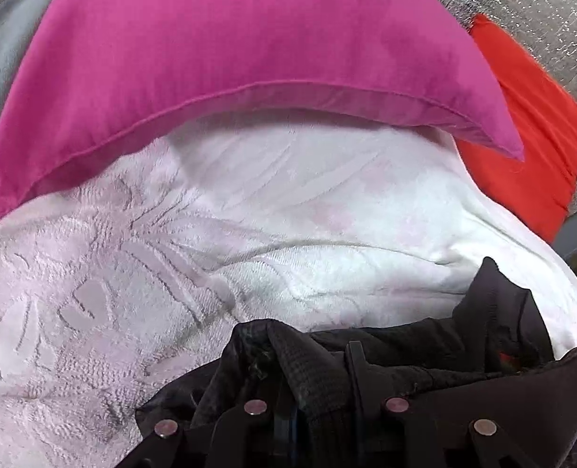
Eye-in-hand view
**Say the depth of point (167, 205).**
about 20.8 centimeters

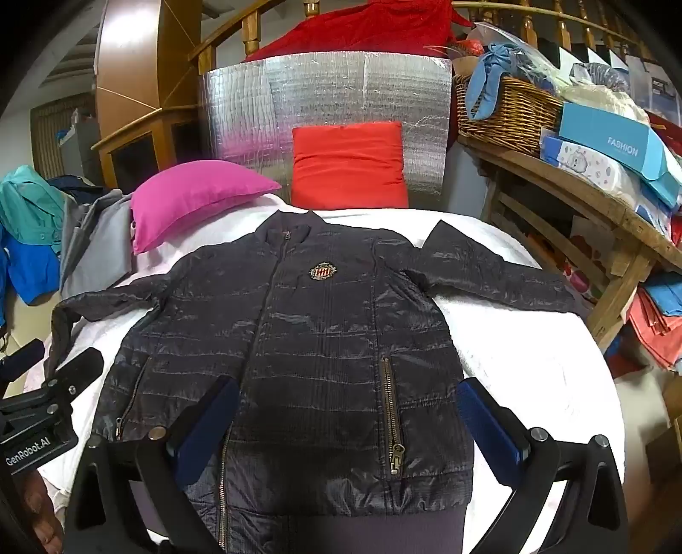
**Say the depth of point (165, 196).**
about 48.8 centimeters

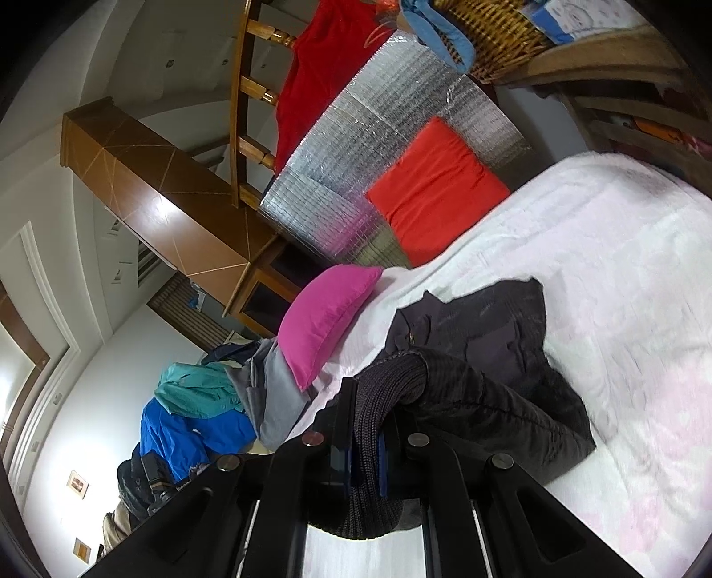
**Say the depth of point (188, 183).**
about 101.3 centimeters

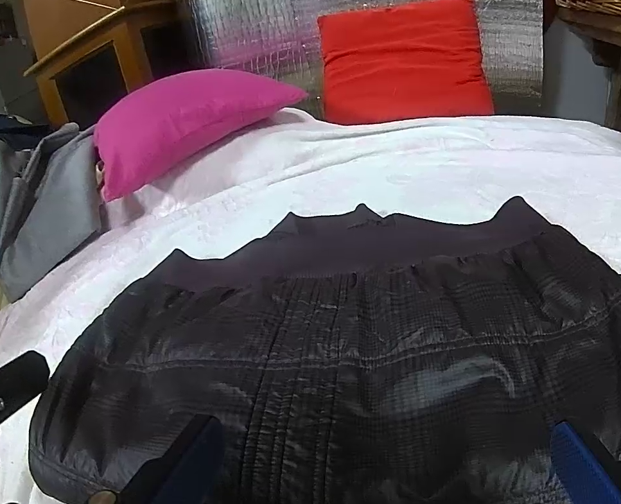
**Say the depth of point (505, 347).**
about 22.7 centimeters

